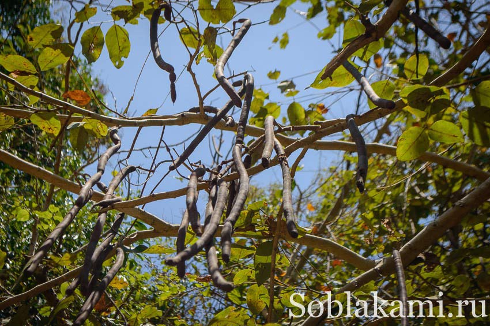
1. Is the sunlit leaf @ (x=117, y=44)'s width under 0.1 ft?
no
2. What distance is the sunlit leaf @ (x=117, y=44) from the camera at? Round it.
5 ft
